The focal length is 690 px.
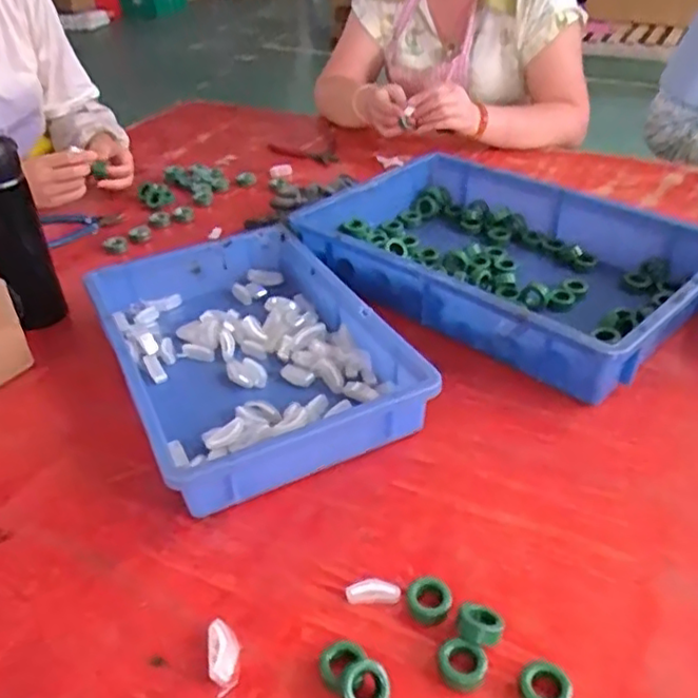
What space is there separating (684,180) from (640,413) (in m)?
0.59

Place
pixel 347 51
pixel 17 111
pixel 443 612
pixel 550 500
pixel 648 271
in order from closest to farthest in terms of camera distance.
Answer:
pixel 443 612 → pixel 550 500 → pixel 648 271 → pixel 17 111 → pixel 347 51

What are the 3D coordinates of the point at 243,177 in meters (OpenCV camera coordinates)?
(-0.168, -0.272, 1.091)

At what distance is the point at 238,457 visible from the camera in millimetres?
527

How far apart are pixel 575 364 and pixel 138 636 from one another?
1.393 ft

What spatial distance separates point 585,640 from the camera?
45.6cm

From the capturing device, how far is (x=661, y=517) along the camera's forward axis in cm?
52.8

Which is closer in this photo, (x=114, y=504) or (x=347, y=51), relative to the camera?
(x=114, y=504)

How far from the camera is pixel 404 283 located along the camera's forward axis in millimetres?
723

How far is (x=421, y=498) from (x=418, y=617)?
0.356 feet

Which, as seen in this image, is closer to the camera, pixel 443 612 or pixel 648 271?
pixel 443 612

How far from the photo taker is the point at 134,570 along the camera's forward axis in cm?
51.9

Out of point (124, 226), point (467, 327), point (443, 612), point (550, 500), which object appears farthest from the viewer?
point (124, 226)

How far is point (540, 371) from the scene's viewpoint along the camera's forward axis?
65.5cm

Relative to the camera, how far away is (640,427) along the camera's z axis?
0.61m

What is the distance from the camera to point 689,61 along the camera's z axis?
1252 millimetres

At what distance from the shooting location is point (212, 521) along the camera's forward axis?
548mm

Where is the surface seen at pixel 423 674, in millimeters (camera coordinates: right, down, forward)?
(48, 208, 440)

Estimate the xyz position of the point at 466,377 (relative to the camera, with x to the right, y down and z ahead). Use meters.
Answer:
(0.118, 0.029, 0.690)

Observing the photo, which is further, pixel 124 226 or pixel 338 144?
pixel 338 144

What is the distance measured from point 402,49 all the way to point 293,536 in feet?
3.58

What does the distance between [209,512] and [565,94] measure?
104.8 centimetres

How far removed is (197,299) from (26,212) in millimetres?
211
